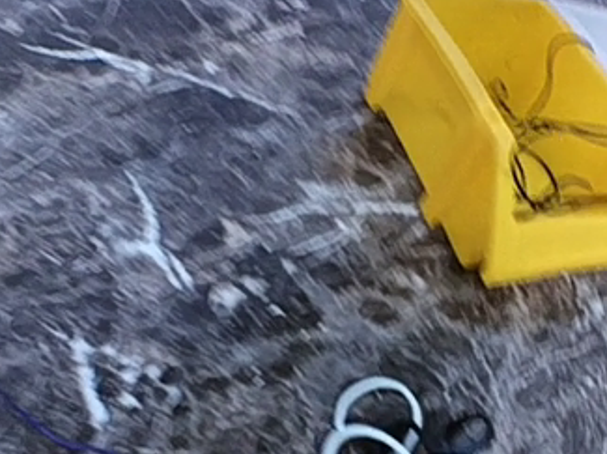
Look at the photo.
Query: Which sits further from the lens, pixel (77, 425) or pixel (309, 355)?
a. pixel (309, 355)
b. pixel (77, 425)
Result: a
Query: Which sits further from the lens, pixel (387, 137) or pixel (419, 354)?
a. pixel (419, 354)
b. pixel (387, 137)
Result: b
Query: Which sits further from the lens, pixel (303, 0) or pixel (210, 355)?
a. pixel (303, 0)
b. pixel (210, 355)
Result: a
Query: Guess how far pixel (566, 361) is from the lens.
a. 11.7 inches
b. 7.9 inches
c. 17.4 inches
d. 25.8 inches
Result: a
